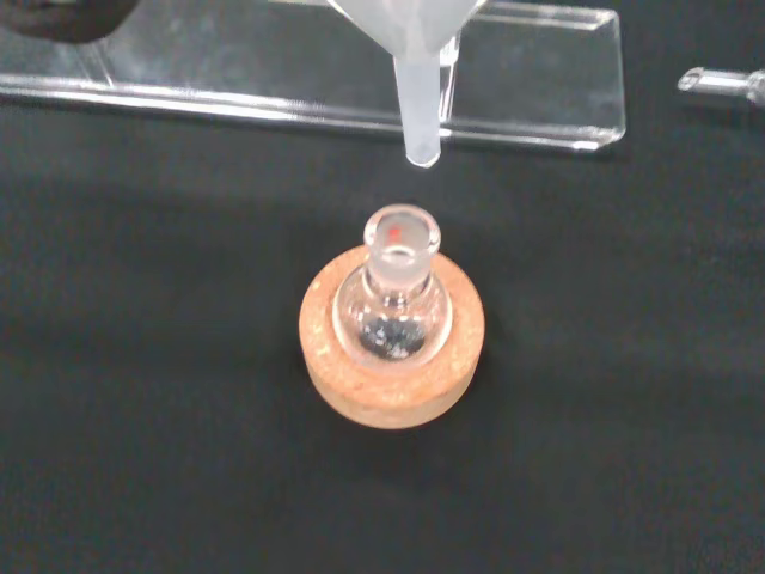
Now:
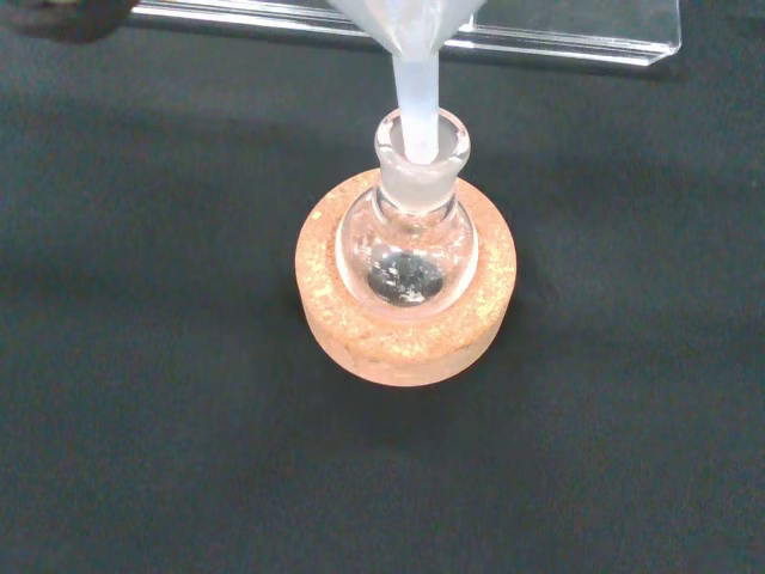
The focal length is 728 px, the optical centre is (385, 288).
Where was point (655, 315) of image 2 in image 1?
[603, 364]
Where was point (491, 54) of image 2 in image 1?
[464, 141]
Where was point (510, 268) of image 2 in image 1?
[479, 328]
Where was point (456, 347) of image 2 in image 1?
[434, 396]
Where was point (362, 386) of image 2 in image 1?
[357, 429]
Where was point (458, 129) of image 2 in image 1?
[430, 228]
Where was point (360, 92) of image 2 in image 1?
[352, 175]
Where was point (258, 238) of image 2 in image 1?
[267, 303]
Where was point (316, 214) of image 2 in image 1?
[315, 285]
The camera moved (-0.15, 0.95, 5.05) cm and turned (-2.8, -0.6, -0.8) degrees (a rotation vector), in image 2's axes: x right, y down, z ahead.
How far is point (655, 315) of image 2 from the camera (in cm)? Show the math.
Match in image 1: (603, 364)
Lens distortion: small
With the camera's turn undone = (603, 364) rotated by (2.8, 0.6, 0.8) degrees = (610, 331)
Parallax in x = 610 - 655 = -45 px
Pixels from centre = 610 - 385 = 225 px
Depth = (focal length · move right - pixels from centre · move ahead) / parallax = (728 · (-0.15) - 225 · 5.05) / (-45) = (-109.2 - 1136.25) / (-45) = -1245.45 / (-45) = 27.7 cm
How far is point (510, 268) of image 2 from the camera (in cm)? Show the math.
Match in image 1: (479, 328)
Lens distortion: small
With the camera's turn undone = (479, 328) rotated by (2.8, 0.6, 0.8) degrees = (486, 294)
Parallax in y = 294 - 268 = 26 px
Pixels from centre = 294 - 288 = 6 px
Depth = (focal length · move down - pixels from centre · move ahead) / parallax = (728 · 0.95 - 6 · 5.05) / 26 = (691.6 - 30.3) / 26 = 661.3 / 26 = 25.4 cm
